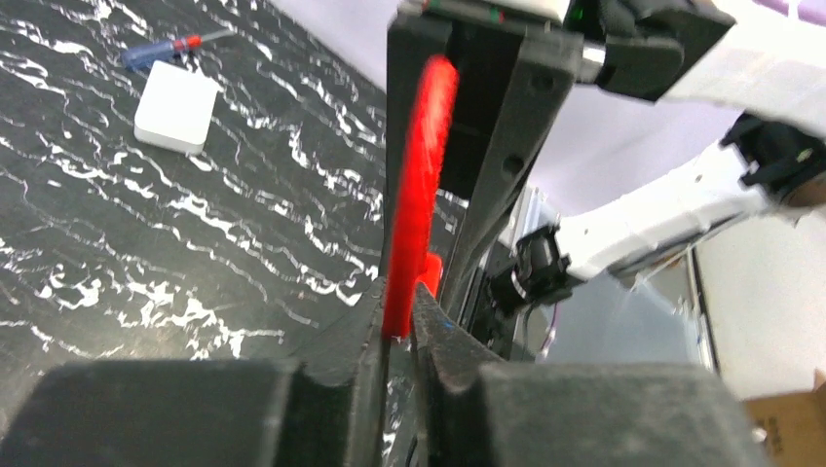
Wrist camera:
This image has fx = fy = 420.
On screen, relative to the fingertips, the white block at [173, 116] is higher.
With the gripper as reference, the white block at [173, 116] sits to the left.
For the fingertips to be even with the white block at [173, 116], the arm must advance 31 centimetres.
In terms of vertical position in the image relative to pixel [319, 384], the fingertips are further up.
